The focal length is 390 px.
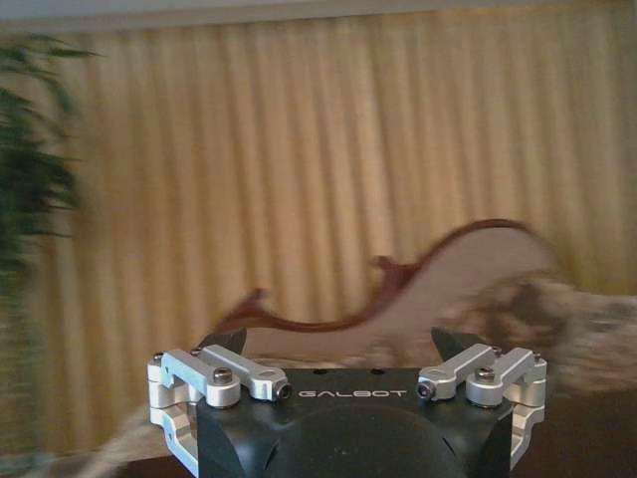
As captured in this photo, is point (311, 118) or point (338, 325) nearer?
point (338, 325)

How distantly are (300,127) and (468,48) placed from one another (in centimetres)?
111.5

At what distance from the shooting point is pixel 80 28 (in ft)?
6.73

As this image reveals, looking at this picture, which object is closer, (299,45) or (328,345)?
(328,345)

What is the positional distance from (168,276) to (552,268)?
1884 mm

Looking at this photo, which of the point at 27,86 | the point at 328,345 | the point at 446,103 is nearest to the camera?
the point at 328,345

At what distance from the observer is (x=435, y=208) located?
7.505ft

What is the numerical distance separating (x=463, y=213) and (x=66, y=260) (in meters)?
2.22

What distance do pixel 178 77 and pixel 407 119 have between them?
1304 millimetres

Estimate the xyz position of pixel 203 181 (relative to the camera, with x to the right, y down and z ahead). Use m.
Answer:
(-0.642, -0.341, 2.151)

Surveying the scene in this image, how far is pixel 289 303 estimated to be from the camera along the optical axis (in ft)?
7.18

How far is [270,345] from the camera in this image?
1572 mm

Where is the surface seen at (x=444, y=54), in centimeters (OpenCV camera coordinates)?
(72.8, -111.4, 229.1)

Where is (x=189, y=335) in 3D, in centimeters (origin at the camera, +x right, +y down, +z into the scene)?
(-71.7, 50.0, 214.2)

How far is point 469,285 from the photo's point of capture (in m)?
1.63

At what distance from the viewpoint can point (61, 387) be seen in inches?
80.89

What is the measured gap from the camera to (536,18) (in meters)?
2.34

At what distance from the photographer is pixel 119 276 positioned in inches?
82.79

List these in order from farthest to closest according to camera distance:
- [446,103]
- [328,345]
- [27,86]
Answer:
[446,103]
[27,86]
[328,345]

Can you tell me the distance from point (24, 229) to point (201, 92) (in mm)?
1132

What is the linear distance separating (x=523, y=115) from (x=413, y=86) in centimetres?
68.5

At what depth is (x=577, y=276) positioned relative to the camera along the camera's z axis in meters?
2.30
